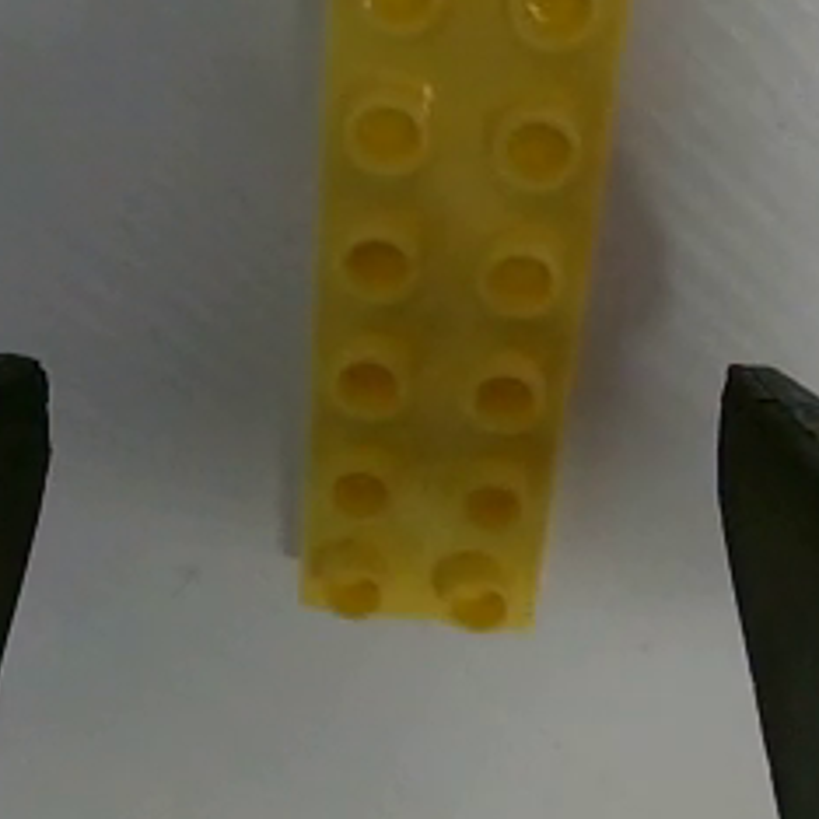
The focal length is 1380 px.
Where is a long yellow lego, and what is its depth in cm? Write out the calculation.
Position in the image: (477, 8)
Edges: (321, 247), (590, 271)
Apparent size = sqrt((590 - 321)^2 + (271 - 247)^2) = 270 px
Actual size ≈ 3.0 cm
Distance = focal length * actual size / apparent size = 1380 * 3.0 / 270 = 15.3 cm
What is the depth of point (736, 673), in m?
0.197
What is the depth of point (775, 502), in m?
0.122
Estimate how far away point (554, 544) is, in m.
0.188
